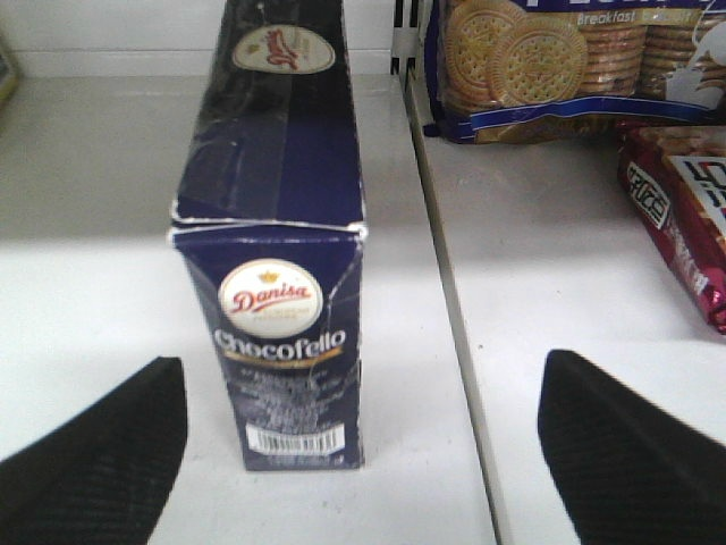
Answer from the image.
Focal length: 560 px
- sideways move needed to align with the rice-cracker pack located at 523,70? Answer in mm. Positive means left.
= -92
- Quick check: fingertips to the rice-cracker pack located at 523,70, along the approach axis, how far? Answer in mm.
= 227
